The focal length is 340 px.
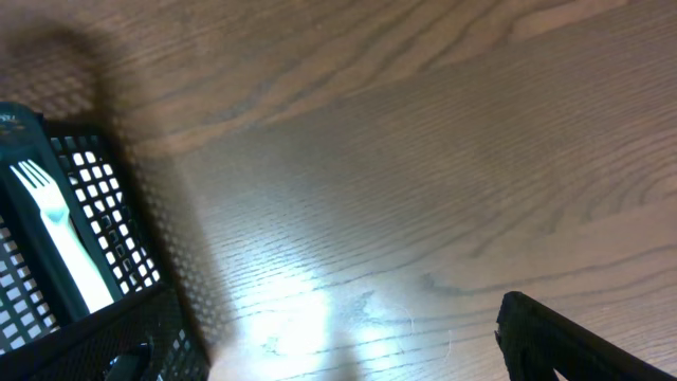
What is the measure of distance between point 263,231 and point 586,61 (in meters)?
0.320

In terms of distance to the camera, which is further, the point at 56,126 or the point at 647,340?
the point at 647,340

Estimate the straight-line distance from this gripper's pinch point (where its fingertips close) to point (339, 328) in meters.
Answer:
0.267

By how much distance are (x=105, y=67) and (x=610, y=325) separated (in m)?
0.535

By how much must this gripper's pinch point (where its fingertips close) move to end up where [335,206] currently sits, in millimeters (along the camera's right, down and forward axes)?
(1, -18, 219)

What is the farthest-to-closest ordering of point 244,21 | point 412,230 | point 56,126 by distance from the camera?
point 412,230
point 244,21
point 56,126

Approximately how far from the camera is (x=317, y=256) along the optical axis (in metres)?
0.324

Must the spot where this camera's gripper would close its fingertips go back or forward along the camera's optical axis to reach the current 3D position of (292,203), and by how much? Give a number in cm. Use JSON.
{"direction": "forward", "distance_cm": 21.8}

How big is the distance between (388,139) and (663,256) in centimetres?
29.7

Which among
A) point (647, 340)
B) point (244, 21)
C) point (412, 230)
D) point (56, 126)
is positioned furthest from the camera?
point (647, 340)

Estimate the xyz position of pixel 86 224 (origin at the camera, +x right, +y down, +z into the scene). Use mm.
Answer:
(-164, 24, 224)

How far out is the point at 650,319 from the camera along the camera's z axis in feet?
1.138

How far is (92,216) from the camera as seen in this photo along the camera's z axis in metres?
0.238

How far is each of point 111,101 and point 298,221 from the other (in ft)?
0.625

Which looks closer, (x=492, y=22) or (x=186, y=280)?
(x=492, y=22)

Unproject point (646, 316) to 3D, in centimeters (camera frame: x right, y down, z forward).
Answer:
(31.7, 13.0, 34.6)

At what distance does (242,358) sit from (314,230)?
15.5 centimetres

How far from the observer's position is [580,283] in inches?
13.26

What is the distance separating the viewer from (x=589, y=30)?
11.31 inches

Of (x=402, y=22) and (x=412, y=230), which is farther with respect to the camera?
(x=412, y=230)

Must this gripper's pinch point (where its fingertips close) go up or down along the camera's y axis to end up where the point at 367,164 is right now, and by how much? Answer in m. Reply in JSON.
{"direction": "up", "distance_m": 0.057}

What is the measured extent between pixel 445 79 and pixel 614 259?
0.244 metres

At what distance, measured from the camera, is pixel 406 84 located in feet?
0.961

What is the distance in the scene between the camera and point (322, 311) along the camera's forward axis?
33.6 cm

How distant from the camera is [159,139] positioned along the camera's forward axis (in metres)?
0.297

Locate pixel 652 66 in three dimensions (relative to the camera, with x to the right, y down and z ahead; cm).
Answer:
(27.4, -10.6, 29.5)

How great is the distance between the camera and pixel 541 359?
0.078 metres
